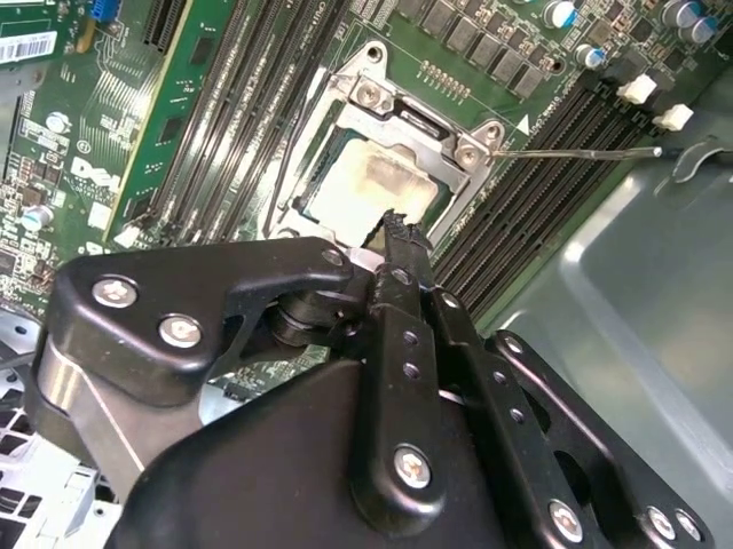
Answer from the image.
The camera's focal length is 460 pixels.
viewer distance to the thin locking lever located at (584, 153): 0.187 m
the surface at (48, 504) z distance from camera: 0.223 m
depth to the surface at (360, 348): 0.098 m
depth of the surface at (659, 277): 0.167 m
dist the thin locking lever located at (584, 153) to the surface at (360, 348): 0.144 m
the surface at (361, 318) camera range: 0.116 m
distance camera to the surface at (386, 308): 0.101 m
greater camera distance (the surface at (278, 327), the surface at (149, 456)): The surface at (278, 327)
